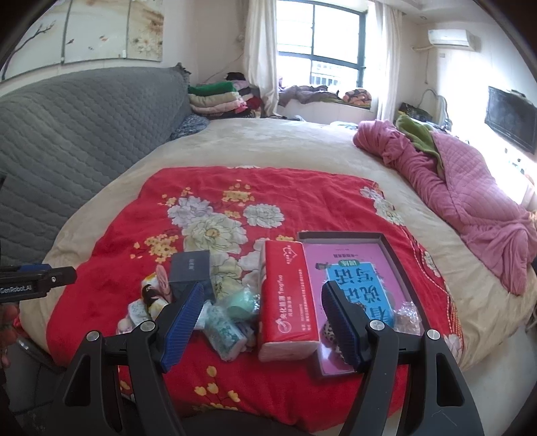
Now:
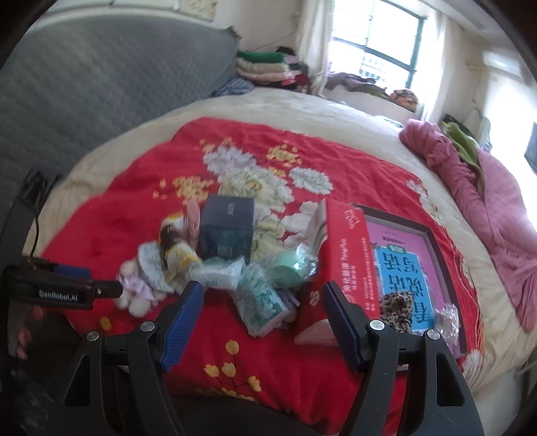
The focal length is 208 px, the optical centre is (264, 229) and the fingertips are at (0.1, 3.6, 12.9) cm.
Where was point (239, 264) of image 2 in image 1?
[206, 307]
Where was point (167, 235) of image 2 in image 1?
[147, 294]
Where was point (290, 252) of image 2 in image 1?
[239, 293]
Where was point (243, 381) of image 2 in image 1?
[224, 395]
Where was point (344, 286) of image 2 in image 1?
[281, 315]
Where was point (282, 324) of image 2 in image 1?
[246, 348]
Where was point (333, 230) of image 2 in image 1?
[271, 269]
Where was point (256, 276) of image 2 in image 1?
[217, 316]
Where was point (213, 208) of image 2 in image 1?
[177, 267]
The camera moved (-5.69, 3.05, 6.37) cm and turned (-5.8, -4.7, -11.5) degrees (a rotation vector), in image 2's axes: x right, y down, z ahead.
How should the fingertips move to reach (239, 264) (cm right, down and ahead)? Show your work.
Same point in image 1: (206, 307)
Lens distortion: too large to triangulate
Depth by eye ≈ 24.3 cm
Right of the camera = (x − centre x) × depth ÷ focal length = (239 − 264) × 24.3 ÷ 208 = -2.9 cm
Down from the camera = (y − centre y) × depth ÷ focal length = (264 − 229) × 24.3 ÷ 208 = 4.1 cm
From the fingertips = (right, down, depth) − fingertips = (-2.9, 4.1, 24.3) − (0.1, 3.6, 12.9) = (-3.0, 0.5, 11.4) cm
Would closing now pinch that exact spot? no
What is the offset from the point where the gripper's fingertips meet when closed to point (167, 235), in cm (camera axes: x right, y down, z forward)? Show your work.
Same point in image 1: (147, 294)
Lens distortion: too large to triangulate
Depth by eye ≈ 24.7 cm
Right of the camera ≈ -12.5 cm
Down from the camera ≈ 0.7 cm
From the fingertips = (right, down, depth) − fingertips = (-12.5, 0.7, 24.7) − (0.1, 3.6, 12.9) = (-12.6, -2.9, 11.8) cm
Would closing now pinch that exact spot? no
